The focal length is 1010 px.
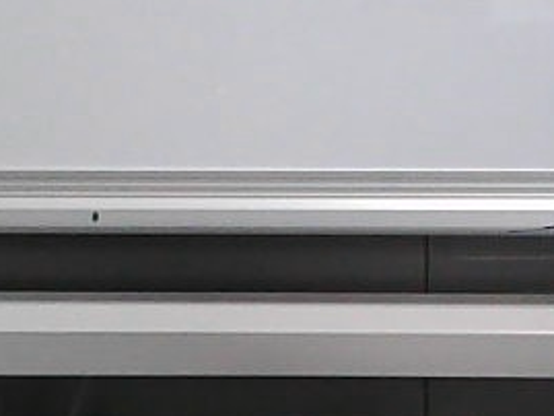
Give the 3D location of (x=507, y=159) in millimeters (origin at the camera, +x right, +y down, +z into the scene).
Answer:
(62, -13, 268)

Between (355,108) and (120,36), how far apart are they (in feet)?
0.200

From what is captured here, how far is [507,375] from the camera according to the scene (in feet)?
1.002

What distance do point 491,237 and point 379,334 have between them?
46 millimetres

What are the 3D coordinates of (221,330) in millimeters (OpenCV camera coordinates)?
(-16, 37, 309)

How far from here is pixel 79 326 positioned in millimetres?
316

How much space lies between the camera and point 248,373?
12.46 inches

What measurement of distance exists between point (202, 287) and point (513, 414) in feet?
0.359

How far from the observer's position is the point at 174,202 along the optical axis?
11.28 inches

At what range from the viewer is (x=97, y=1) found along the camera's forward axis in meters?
0.259

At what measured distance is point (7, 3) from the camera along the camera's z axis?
0.262 metres

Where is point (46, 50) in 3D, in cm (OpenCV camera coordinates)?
(-5.7, -3.9, 26.8)

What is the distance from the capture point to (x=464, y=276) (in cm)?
30.1

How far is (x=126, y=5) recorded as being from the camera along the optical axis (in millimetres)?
259

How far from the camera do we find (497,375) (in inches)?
12.05

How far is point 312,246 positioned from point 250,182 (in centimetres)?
2.9

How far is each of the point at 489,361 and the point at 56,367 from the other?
0.435 ft
